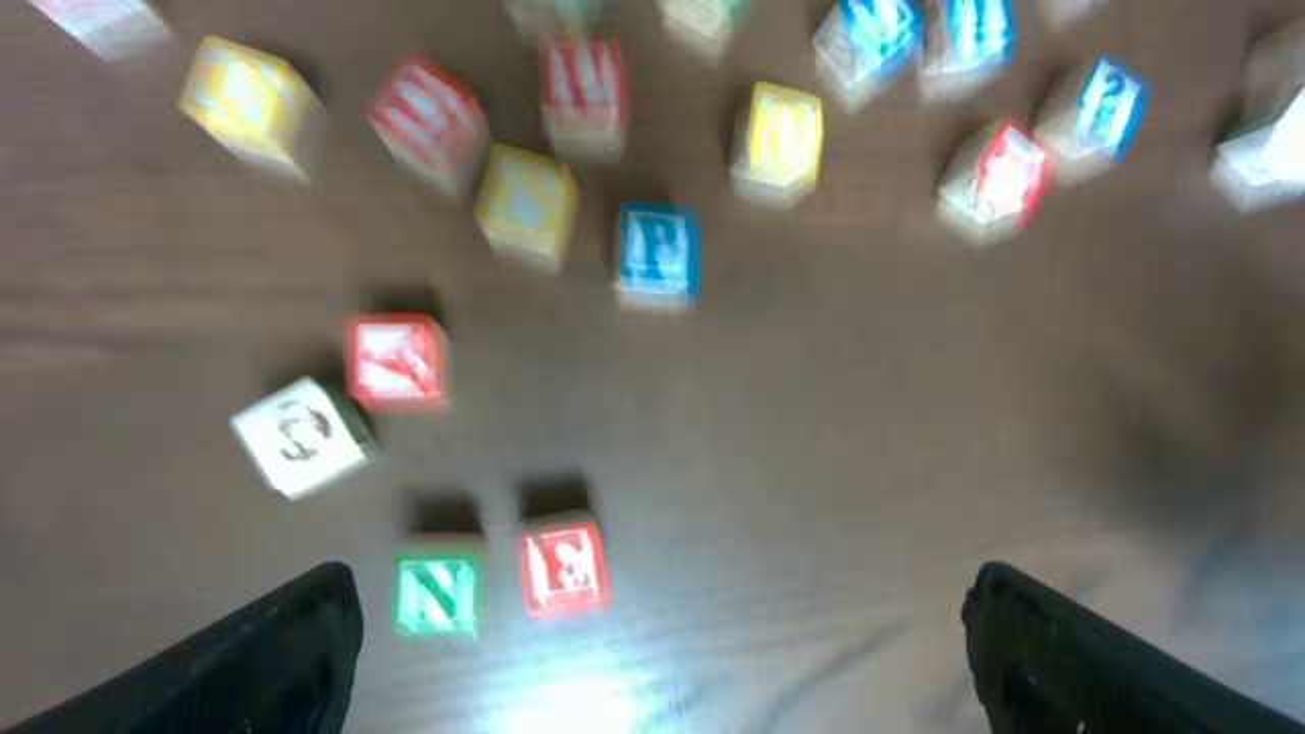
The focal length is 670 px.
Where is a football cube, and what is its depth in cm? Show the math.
Pixel: (527, 202)
Edge pixels: (479, 196), (574, 219)
Size in pixels = sqrt((574 - 479)^2 + (219 - 196)^2) = 98 px
True size ≈ 3.7 cm
Depth = focal length * true size / size in pixels = 670 * 3.7 / 98 = 25.3 cm
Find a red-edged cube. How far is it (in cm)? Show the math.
Pixel: (563, 563)
Edge pixels: (557, 524), (570, 615)
Size in pixels = sqrt((570 - 557)^2 + (615 - 524)^2) = 92 px
True size ≈ 3.4 cm
Depth = focal length * true size / size in pixels = 670 * 3.4 / 92 = 24.8 cm
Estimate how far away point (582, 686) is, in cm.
27.4
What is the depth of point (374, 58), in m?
0.271
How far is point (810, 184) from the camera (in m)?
0.302
